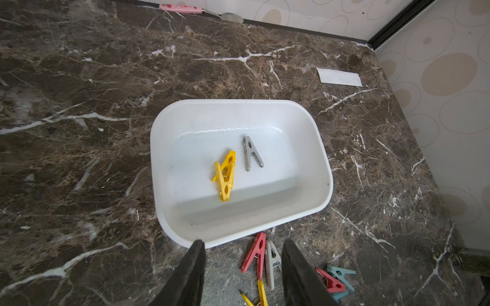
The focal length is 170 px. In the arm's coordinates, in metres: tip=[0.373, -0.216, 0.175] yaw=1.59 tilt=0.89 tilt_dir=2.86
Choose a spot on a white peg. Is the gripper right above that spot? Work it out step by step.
White peg: pixel (270, 267)
Where the gripper would land: (210, 237)
Offset right in the image ≈ 0.097 m
Offset up in the image ≈ -0.041 m
Image right, in the arm's axes = (cos(yaw), sin(yaw)) = (cos(1.59), sin(1.59)) = (-0.019, 1.000)
Image up, in the arm's axes = (-sin(yaw), cos(yaw)) = (-1.000, -0.019)
Move = offset right × image right + offset up × image up = 0.097 × (-0.019, 1.000) + (-0.041) × (-1.000, -0.019) = (0.039, 0.098) m
Target = tip + move = (0.373, -0.216) + (0.039, 0.098) = (0.412, -0.118) m
Distance to move = √(0.039² + 0.098²) = 0.105 m
Lined up (within 0.02 m)? 0.105 ≥ 0.02, so no
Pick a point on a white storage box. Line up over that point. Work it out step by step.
White storage box: pixel (156, 158)
Where the gripper would land: (210, 237)
Offset right in the image ≈ -0.063 m
Offset up in the image ≈ 0.073 m
Image right, in the arm's axes = (cos(yaw), sin(yaw)) = (cos(1.59), sin(1.59)) = (-0.019, 1.000)
Image up, in the arm's axes = (-sin(yaw), cos(yaw)) = (-1.000, -0.019)
Move = offset right × image right + offset up × image up = -0.063 × (-0.019, 1.000) + 0.073 × (-1.000, -0.019) = (-0.072, -0.064) m
Target = tip + move = (0.373, -0.216) + (-0.072, -0.064) = (0.301, -0.280) m
Distance to move = √((-0.072)² + (-0.064)²) = 0.096 m
Lined up before moving (within 0.02 m)? 0.096 ≥ 0.02, so no
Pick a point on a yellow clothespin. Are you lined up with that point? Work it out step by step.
Yellow clothespin: pixel (225, 176)
Where the gripper would land: (210, 237)
Offset right in the image ≈ 0.026 m
Offset up in the image ≈ 0.075 m
Image right, in the arm's axes = (cos(yaw), sin(yaw)) = (cos(1.59), sin(1.59)) = (-0.019, 1.000)
Image up, in the arm's axes = (-sin(yaw), cos(yaw)) = (-1.000, -0.019)
Move = offset right × image right + offset up × image up = 0.026 × (-0.019, 1.000) + 0.075 × (-1.000, -0.019) = (-0.075, 0.025) m
Target = tip + move = (0.373, -0.216) + (-0.075, 0.025) = (0.298, -0.191) m
Distance to move = √((-0.075)² + 0.025²) = 0.079 m
Lined up (within 0.02 m)? 0.079 ≥ 0.02, so no
